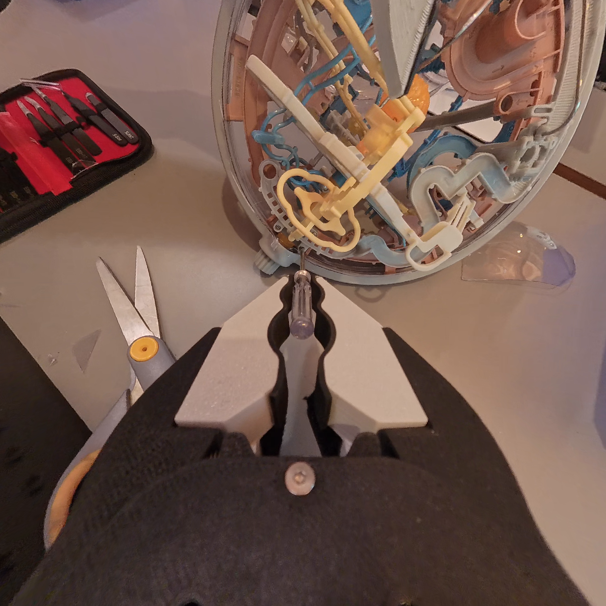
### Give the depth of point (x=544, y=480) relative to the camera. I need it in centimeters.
about 16.3 centimeters

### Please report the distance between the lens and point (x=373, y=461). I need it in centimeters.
about 5.2 centimeters

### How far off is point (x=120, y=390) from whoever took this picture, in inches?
about 6.9 inches

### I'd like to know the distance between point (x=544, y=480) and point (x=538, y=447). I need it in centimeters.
about 1.9 centimeters

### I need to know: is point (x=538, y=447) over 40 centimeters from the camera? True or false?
false

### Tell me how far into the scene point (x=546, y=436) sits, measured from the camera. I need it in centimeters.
about 17.2 centimeters

